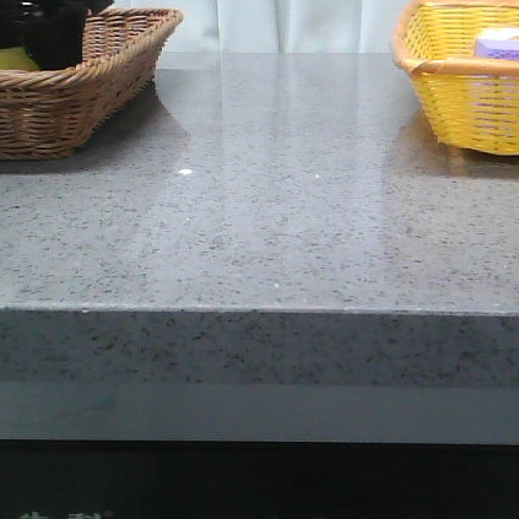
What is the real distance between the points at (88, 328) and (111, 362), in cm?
1.9
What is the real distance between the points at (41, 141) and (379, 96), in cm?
54.8
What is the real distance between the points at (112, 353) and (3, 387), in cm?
7.3
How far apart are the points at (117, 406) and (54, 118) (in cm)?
19.4
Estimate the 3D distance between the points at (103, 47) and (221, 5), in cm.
21.0
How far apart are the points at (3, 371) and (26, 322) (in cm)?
2.9
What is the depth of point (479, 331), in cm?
25.2
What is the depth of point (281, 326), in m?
0.253
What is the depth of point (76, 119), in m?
0.398
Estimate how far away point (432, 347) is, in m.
0.255
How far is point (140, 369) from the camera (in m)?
0.263
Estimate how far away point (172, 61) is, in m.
0.842
